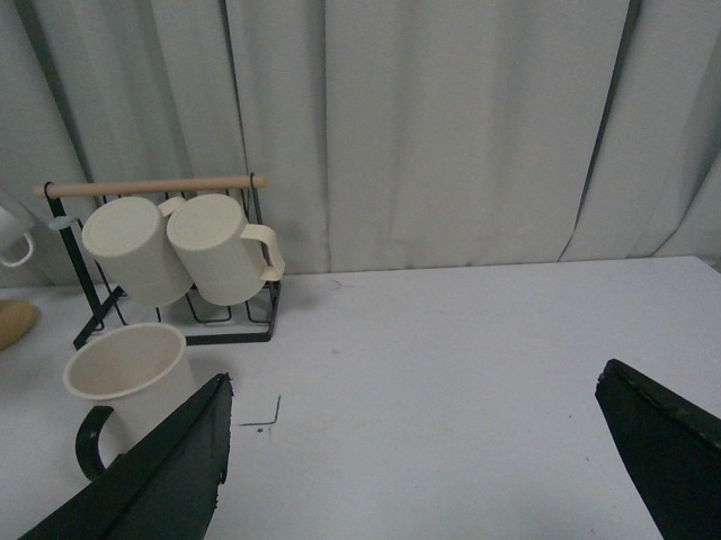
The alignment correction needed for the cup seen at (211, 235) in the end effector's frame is 151 millimetres left and 110 millimetres down.
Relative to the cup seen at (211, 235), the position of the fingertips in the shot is lower.
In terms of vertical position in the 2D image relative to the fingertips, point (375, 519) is further down.
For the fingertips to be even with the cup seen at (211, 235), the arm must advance 310 millimetres.
